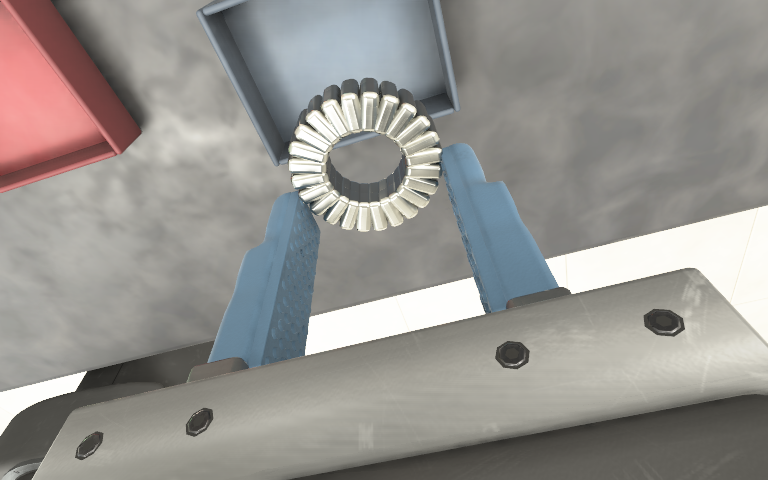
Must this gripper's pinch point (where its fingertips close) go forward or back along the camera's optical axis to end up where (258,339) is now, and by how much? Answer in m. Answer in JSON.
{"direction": "back", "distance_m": 0.055}

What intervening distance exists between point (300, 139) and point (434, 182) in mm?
47

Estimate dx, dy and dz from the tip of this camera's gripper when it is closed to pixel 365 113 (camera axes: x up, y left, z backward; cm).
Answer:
(2.1, 0.3, 2.4)

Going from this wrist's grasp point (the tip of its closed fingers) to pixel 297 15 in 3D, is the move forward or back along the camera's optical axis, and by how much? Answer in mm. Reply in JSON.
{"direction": "forward", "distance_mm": 108}

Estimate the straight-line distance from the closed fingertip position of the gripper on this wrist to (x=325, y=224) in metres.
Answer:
0.216

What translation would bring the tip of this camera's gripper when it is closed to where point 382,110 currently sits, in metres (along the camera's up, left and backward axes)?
(0.022, -0.002, 0.024)

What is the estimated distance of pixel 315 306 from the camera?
1.395ft

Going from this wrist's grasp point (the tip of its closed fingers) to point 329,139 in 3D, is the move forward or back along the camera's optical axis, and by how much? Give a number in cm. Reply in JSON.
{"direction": "back", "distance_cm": 2.0}

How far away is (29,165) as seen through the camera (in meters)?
0.315

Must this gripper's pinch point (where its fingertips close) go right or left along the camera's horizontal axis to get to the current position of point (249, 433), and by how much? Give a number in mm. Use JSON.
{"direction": "left", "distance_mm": 18}

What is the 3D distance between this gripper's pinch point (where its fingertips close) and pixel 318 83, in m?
0.165

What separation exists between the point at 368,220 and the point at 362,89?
0.046 m

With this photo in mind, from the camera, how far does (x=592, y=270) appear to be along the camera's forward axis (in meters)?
1.485

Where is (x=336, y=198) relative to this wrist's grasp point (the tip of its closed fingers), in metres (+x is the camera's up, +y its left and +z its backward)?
(-0.003, 0.014, 0.006)

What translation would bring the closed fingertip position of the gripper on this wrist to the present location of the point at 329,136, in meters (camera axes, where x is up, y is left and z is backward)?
(0.015, 0.014, 0.020)

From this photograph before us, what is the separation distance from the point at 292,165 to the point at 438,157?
48mm

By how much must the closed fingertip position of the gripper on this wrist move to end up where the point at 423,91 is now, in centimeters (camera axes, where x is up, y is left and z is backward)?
(8.5, -3.0, -14.0)

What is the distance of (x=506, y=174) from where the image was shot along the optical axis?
34.2 cm

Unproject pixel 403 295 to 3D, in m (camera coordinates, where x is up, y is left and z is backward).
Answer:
(-0.198, -0.070, -1.522)

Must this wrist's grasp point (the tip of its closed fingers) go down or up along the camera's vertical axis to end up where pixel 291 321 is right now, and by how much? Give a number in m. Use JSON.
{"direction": "down", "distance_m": 0.039}
